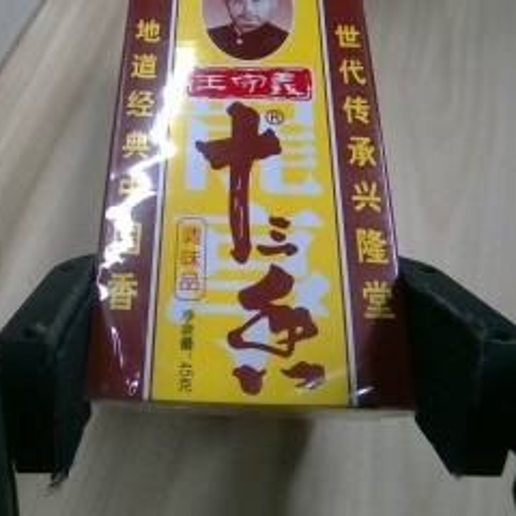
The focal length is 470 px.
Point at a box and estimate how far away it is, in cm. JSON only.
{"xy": [248, 317], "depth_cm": 7.6}
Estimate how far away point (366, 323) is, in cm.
7.6
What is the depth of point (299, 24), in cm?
9.9
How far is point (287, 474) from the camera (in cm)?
11.4
